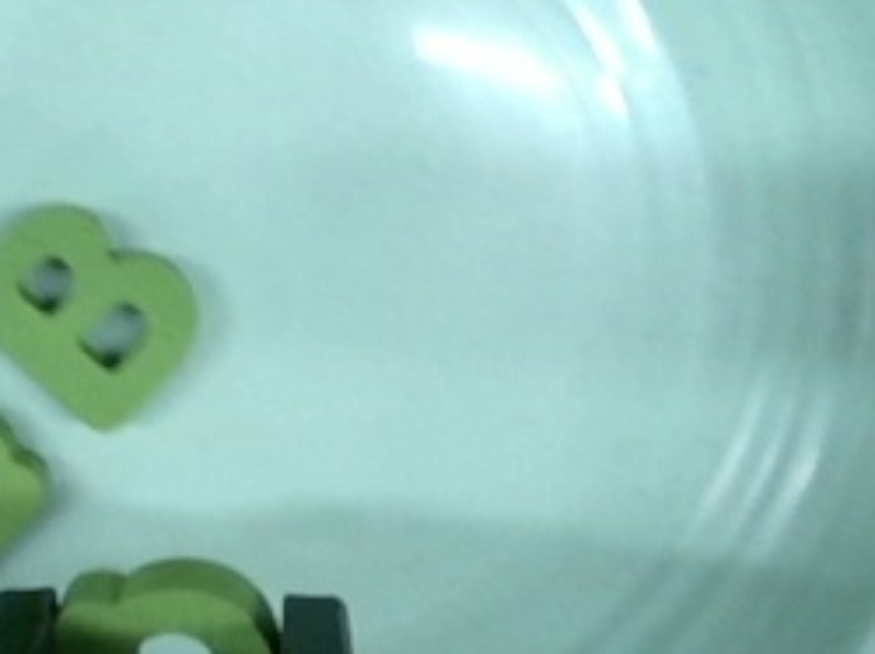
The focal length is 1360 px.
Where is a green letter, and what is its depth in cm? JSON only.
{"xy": [89, 316], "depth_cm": 18.7}
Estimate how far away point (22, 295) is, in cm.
18.7
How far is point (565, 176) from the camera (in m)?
0.197
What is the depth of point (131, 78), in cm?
19.2
